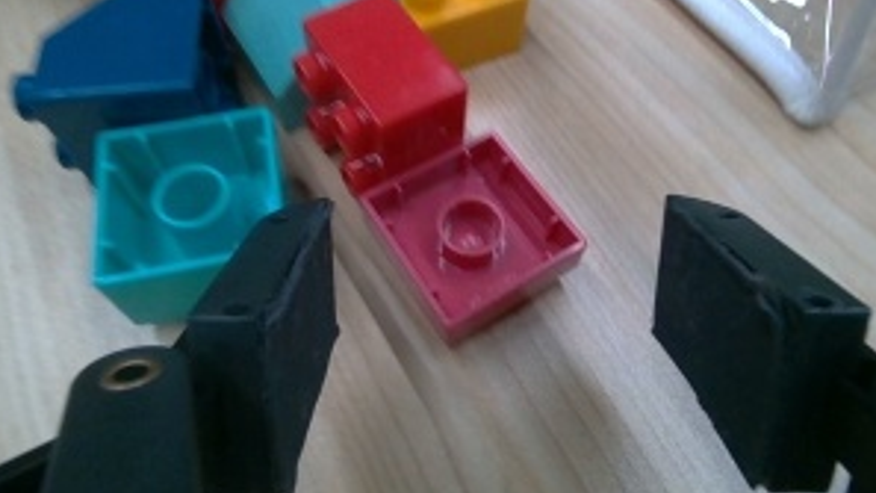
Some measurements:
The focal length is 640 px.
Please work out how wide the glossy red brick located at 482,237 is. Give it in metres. about 0.029 metres
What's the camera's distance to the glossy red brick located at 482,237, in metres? about 0.126 metres
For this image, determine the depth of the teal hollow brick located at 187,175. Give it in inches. about 4.6 inches
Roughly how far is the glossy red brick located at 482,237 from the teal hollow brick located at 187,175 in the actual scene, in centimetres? about 5.7 centimetres
